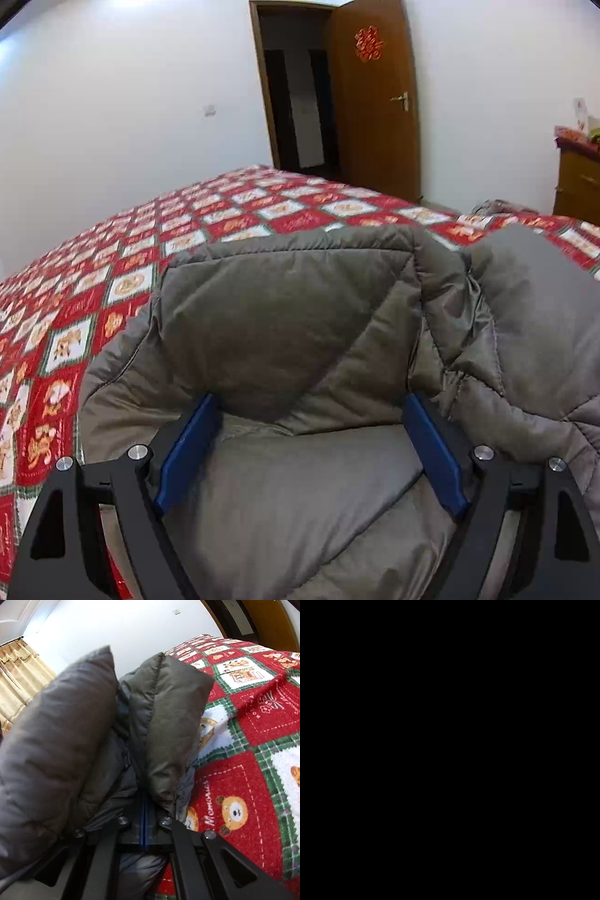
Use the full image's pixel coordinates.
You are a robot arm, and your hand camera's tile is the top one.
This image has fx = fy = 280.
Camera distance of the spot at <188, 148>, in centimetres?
Looks like 175.2 cm.
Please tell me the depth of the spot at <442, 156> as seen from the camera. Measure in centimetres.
The spot at <442, 156> sits about 168.2 cm away.
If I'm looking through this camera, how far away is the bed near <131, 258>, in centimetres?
That's 54.2 cm.
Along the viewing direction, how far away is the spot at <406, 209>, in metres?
Somewhere near 0.541 m.
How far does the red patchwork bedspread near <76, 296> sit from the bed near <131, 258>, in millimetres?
approx 149 mm
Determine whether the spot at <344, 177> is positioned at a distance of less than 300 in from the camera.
Yes.
